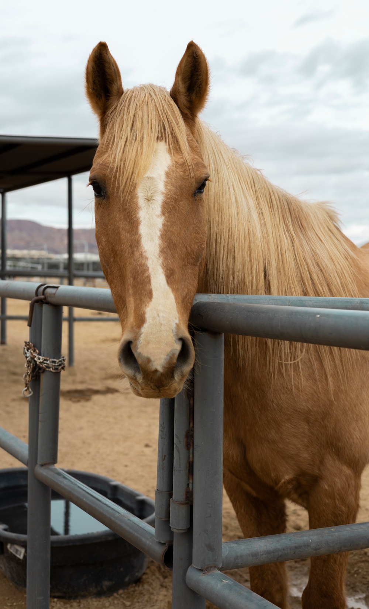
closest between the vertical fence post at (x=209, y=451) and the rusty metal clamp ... the vertical fence post
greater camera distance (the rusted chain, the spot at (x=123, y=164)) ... the rusted chain
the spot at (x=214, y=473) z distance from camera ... 1.14 meters
